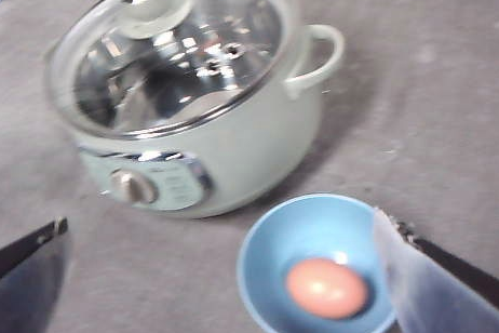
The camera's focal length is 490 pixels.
### Determine if the egg is positioned left of the end effector.
(A) Yes
(B) No
B

### How far should the hand move laterally to line up with the blue plate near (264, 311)?
(A) right 2.7 centimetres
(B) left 2.7 centimetres
A

### Find the gripper-frame vertical offset from the pointing axis to the blue plate.
(A) up 17.2 centimetres
(B) down 17.2 centimetres
B

### whats the distance gripper tips -> the steamer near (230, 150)
(A) 12.1 centimetres
(B) 25.4 centimetres
B

### For the egg, give the up-or-down offset from the gripper's boresight in the wrist image.
(A) up 15.6 centimetres
(B) down 15.6 centimetres
B

### How much distance separates the camera from the blue plate?
(A) 70.0 centimetres
(B) 35.1 centimetres
B

